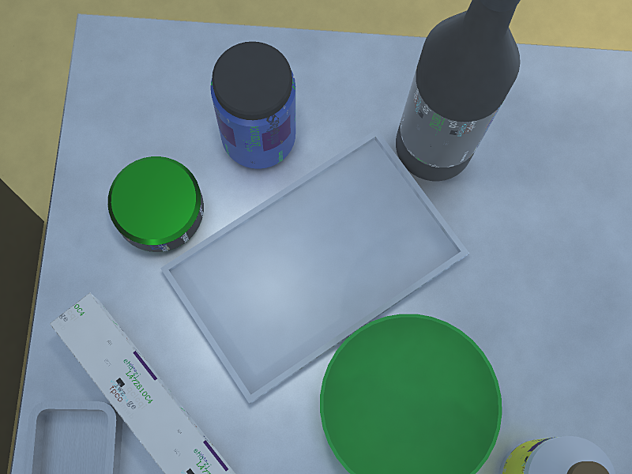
In this image, the depth of the jar near x=254, y=103 is roughly 72 cm.
The tray near x=313, y=265 and the can near x=156, y=204 sit about 15 cm from each other.
In this image, the depth of the can near x=156, y=204 is roughly 80 cm.
Looking through the camera, the tray near x=313, y=265 is about 82 cm away.
The distance between the lens and the bowl near x=410, y=399 is 79 cm.
The camera is separated from point x=406, y=73 by 88 cm.
From where the picture was taken, point x=534, y=253 is about 83 cm away.
